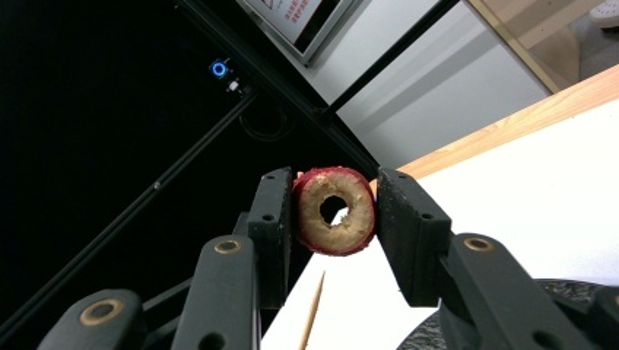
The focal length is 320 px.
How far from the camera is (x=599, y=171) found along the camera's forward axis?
0.23 m

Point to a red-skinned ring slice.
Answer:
[351, 235]

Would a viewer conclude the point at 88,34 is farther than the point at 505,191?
Yes

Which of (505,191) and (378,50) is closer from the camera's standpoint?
(505,191)

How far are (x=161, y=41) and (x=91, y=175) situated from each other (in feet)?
2.05

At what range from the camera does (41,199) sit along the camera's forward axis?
1018mm

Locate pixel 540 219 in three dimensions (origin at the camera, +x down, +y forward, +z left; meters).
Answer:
(0.035, 0.242, -0.179)

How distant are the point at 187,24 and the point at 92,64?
43.0 cm

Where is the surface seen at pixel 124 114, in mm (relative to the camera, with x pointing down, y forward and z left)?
(-228, 1194, 696)

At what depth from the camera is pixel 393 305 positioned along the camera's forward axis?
1.011 ft

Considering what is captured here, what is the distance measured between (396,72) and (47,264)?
150.1 cm

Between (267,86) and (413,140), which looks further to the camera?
(413,140)

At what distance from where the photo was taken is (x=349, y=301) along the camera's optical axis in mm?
376

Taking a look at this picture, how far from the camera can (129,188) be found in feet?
3.74

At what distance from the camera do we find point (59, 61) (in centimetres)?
112.0

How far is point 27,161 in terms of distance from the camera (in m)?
1.02

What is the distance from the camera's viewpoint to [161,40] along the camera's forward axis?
132.7cm

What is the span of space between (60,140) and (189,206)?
47.8 cm
